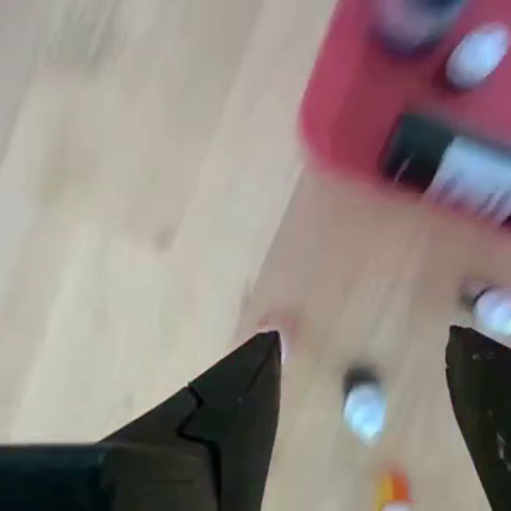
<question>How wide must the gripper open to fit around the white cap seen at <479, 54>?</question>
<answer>0.7 inches</answer>
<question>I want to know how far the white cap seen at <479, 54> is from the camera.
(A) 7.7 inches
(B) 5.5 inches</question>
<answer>(A)</answer>
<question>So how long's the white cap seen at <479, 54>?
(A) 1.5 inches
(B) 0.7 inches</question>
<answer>(A)</answer>
